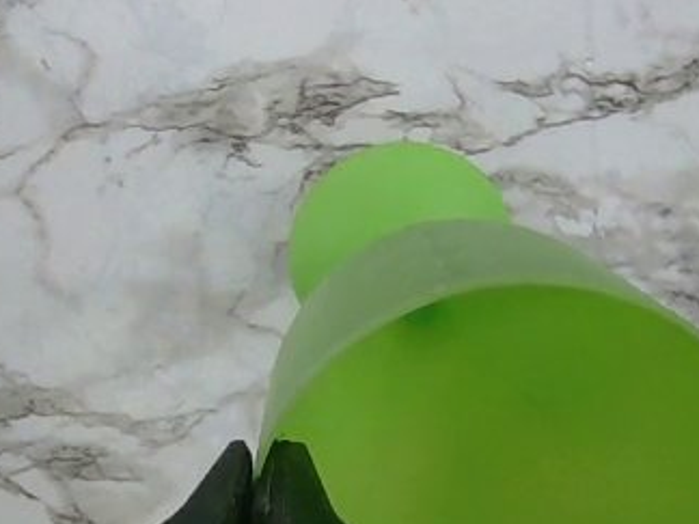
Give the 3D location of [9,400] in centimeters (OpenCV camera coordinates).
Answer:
(-14.0, 5.6, 33.5)

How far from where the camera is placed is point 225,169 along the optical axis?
0.345 m

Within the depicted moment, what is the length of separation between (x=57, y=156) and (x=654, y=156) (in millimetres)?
240

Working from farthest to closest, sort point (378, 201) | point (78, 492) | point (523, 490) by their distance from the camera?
point (78, 492) > point (378, 201) > point (523, 490)

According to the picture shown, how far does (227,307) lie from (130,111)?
3.51 inches

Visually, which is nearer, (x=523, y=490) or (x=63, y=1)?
(x=523, y=490)

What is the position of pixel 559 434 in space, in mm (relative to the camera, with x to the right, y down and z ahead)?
(43, 36, 173)

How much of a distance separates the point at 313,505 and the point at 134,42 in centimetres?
28.4

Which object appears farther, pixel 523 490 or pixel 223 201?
pixel 223 201

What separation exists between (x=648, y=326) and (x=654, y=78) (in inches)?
8.78

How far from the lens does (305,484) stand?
115 millimetres

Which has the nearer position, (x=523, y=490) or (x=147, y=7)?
(x=523, y=490)

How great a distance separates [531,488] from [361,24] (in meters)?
0.231

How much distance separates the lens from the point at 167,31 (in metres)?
0.351

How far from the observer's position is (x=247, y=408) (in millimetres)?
335

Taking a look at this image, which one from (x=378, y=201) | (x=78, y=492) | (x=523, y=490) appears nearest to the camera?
(x=523, y=490)

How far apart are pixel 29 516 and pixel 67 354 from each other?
2.70 inches

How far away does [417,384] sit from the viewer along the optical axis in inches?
7.49

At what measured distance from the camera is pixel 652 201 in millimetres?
345

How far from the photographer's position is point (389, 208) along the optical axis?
10.32 inches

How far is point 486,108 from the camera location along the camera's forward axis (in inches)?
13.71

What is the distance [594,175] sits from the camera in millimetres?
346

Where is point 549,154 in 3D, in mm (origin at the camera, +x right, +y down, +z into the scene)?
(79, -42, 347)
